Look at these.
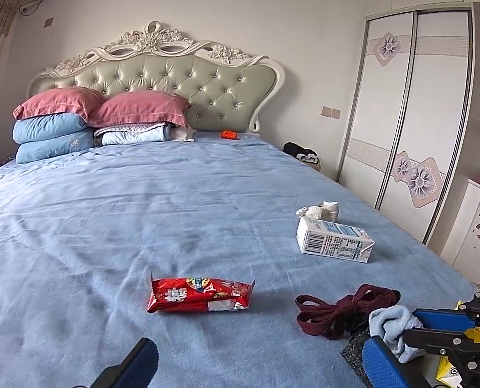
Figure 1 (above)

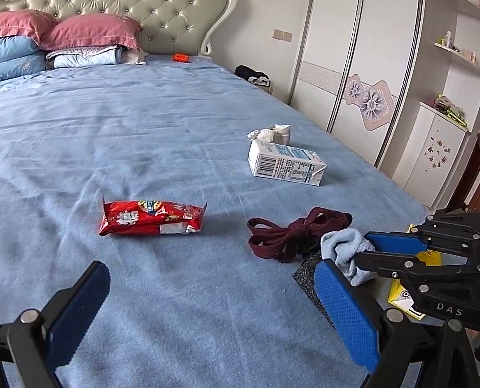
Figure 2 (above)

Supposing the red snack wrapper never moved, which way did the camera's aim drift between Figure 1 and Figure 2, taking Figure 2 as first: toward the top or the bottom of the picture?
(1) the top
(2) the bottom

(1)

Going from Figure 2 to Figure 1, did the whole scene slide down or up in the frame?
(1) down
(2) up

(1)

